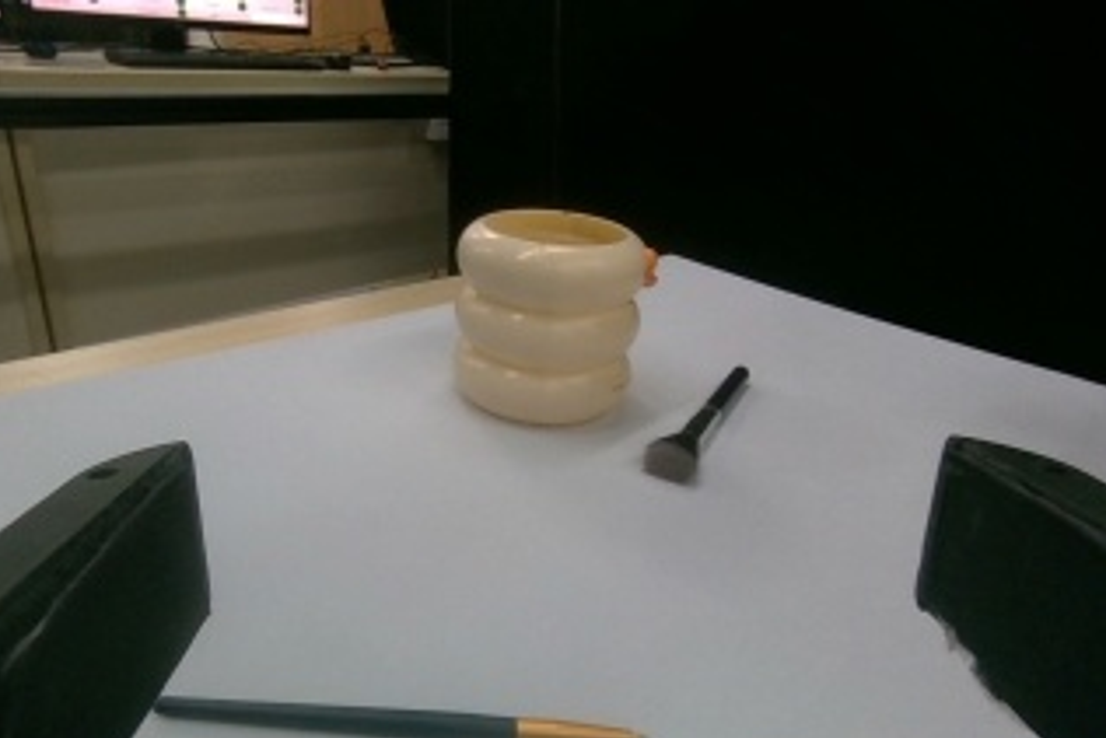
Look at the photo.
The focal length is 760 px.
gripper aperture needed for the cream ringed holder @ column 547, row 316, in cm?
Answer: Approximately 9.7 cm.
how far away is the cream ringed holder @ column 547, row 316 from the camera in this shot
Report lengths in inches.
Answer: I'd say 15.1 in.
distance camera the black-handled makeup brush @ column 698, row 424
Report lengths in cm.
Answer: Close to 40.3 cm.
